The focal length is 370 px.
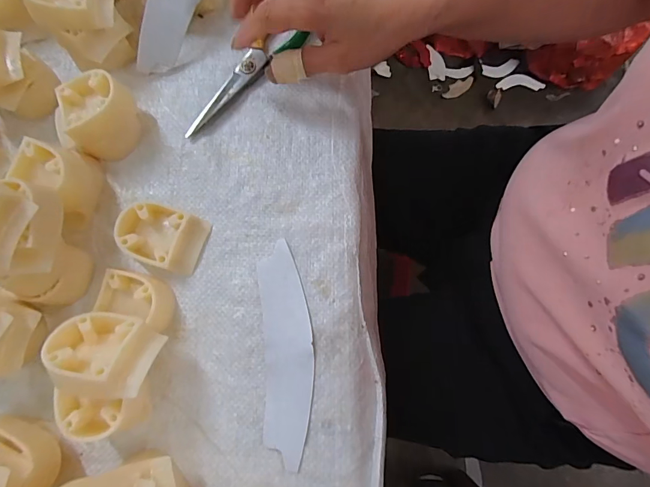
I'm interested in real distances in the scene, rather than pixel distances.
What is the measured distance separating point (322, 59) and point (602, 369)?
0.875 feet

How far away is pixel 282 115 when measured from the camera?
0.314m

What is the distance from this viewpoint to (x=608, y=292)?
0.660 ft

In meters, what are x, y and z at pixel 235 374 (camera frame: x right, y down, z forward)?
(-0.065, 0.095, 0.271)

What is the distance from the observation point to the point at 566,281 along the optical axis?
0.783 feet

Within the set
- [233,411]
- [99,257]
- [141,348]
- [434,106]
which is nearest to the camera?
[141,348]

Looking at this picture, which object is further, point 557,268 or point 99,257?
point 99,257

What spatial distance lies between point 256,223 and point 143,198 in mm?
96

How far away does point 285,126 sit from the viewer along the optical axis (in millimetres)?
313

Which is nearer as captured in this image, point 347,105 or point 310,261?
point 310,261

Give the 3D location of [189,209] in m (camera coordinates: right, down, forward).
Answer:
(-0.109, -0.027, 0.302)

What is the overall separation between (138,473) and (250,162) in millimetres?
227

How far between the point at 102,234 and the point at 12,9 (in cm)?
21.5

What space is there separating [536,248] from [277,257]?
0.189 m

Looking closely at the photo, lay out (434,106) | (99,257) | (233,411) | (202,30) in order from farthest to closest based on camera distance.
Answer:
(434,106) → (202,30) → (99,257) → (233,411)

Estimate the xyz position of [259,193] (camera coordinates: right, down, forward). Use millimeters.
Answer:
(-53, -40, 300)

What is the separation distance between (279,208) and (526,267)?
0.635ft

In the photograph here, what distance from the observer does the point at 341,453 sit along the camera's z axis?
10.03 inches

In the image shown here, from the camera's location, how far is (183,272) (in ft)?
0.927

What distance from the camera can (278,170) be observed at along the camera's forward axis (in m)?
0.305

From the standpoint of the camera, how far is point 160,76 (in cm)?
32.8

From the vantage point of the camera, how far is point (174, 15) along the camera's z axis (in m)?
0.312
